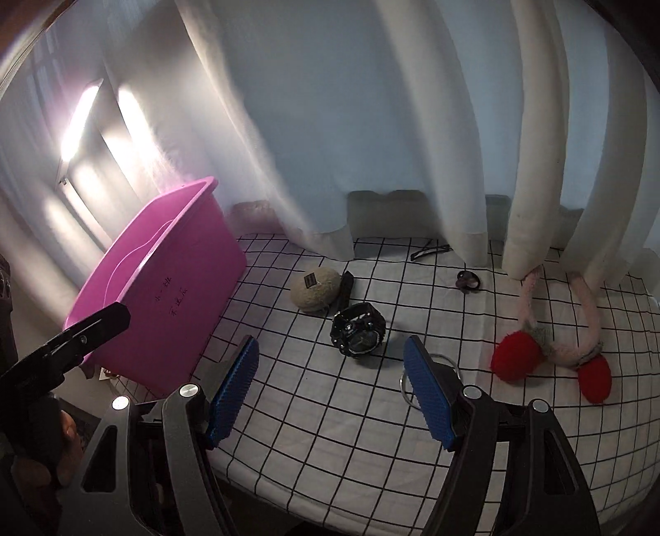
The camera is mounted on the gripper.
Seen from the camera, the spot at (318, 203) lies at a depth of 34.4 centimetres.
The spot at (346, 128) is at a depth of 31.3 centimetres.
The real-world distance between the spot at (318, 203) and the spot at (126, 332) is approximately 31.4 centimetres.
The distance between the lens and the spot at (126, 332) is 23.6 centimetres.
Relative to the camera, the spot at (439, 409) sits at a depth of 7.2 centimetres.
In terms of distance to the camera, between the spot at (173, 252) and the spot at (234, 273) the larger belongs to the spot at (234, 273).
